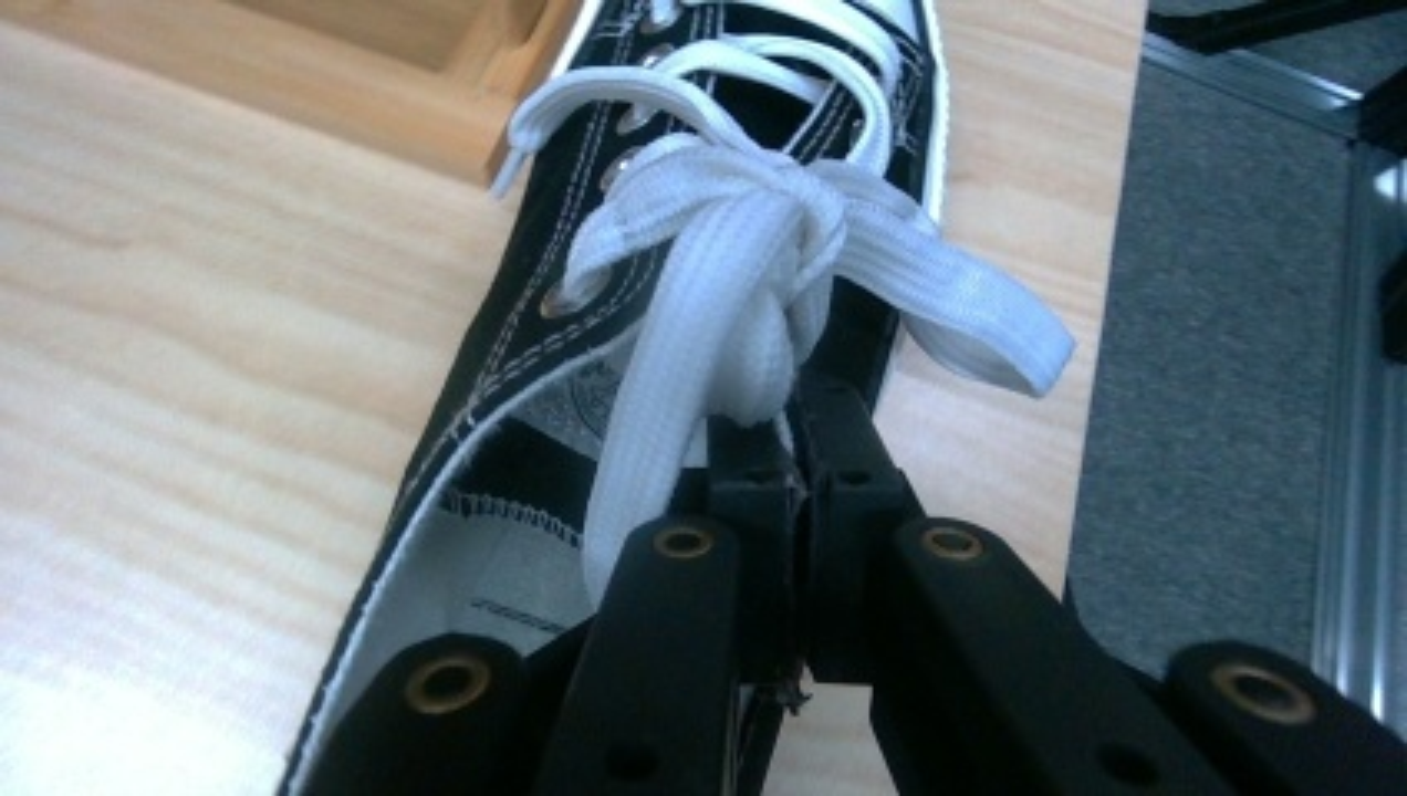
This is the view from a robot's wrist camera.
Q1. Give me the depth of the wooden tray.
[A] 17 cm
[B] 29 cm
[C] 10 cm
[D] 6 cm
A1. [A]

